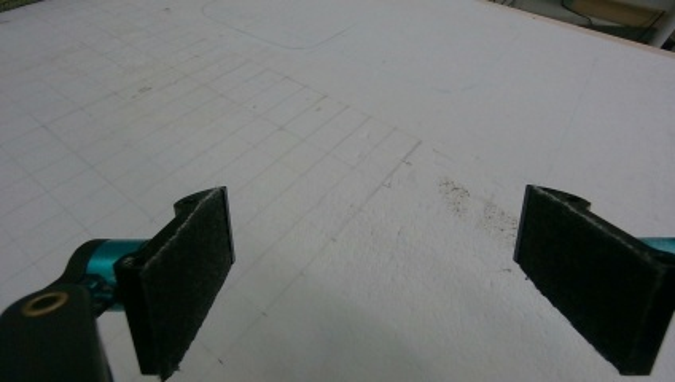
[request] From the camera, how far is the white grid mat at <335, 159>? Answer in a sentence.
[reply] The white grid mat at <335, 159> is at a depth of 20.9 cm.
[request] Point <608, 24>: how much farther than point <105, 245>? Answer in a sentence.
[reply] Along the optical axis, point <608, 24> is offset behind point <105, 245> by 180.8 cm.
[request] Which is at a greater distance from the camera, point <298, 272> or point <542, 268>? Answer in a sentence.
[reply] Of point <298, 272> and point <542, 268>, the camera is farther from point <298, 272>.
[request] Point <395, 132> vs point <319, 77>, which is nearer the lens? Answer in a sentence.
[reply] The nearer to the camera, of point <395, 132> and point <319, 77>, is point <395, 132>.
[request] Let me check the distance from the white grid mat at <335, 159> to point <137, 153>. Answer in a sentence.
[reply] Point <137, 153> lies at a distance from the white grid mat at <335, 159> of about 11.8 cm.
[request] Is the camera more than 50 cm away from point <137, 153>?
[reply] No.
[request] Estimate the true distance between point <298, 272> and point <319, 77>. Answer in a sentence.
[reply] The distance from point <298, 272> to point <319, 77> is 16.8 cm.
